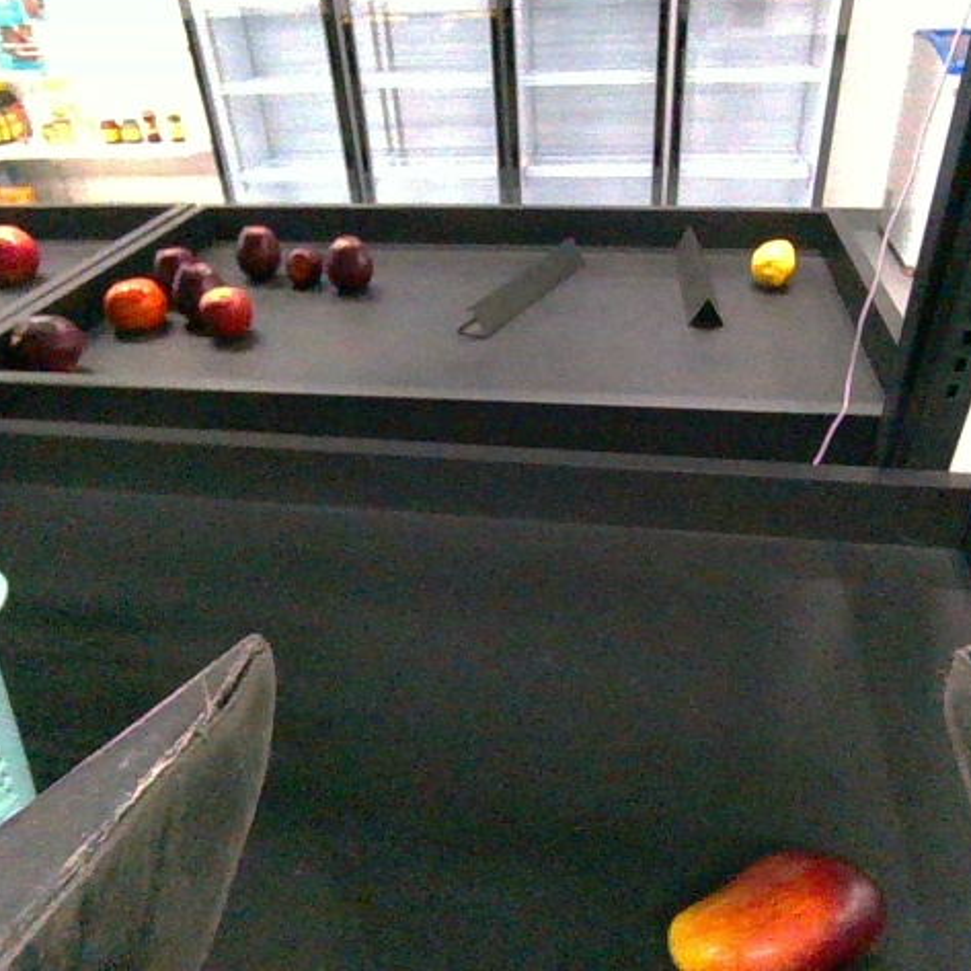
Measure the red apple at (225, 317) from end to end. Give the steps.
True size ≈ 7.7 cm
Edge pixels: (225, 286), (225, 337)
Size in pixels = 337 − 286 = 51 px
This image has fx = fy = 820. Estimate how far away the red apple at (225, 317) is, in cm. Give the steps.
Distance = focal length × true size ÷ size in pixels = 820 × 7.7 ÷ 51 = 123.8 cm
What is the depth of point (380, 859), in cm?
51.7
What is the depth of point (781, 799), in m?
0.546
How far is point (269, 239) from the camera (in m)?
1.411
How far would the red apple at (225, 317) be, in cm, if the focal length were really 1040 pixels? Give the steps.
Distance = focal length × true size ÷ size in pixels = 1040 × 7.7 ÷ 51 = 157.0 cm
